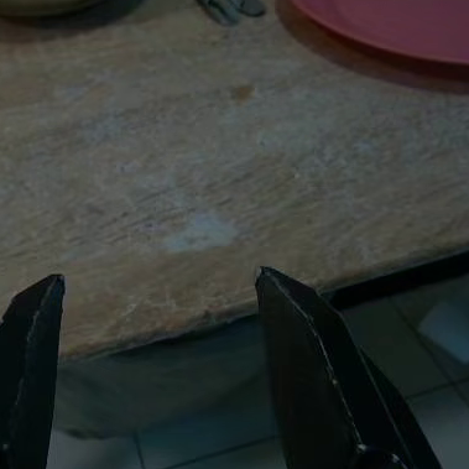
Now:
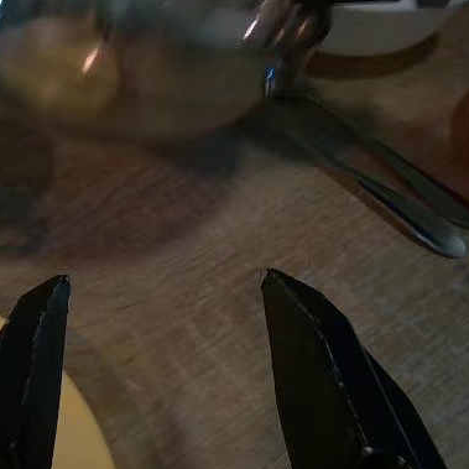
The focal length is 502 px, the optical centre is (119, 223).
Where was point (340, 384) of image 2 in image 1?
on the gripper
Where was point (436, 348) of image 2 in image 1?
[173, 57]
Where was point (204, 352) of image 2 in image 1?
[47, 49]
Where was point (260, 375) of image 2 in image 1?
[67, 58]
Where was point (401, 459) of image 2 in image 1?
on the gripper
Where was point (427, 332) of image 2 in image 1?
[175, 51]
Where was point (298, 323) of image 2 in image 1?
on the gripper
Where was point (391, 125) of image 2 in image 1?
out of view
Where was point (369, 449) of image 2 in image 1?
on the gripper
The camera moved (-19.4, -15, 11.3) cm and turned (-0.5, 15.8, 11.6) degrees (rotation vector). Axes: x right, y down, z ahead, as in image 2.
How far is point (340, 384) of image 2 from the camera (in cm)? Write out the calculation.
In image 1: it moves with the camera, so can't triangulate
Depth ~ 7.1 cm
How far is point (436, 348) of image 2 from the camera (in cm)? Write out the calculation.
In image 1: (173, 57)
Lens distortion: small
With the camera's turn undone = (173, 57) rotated by (0.5, -15.8, -11.6) degrees = (-2, 56)
Shift in x = -2 - 436 = -438 px
Pixels from centre = -2 - 119 = -121 px
Depth = (focal length * move right - pixels from centre * move ahead) / shift = (502 * (-19.4) - (-121) * 11.3) / (-438) = (-9738.8 - (-1367.3)) / (-438) = -8371.5 / (-438) = 19.1 cm
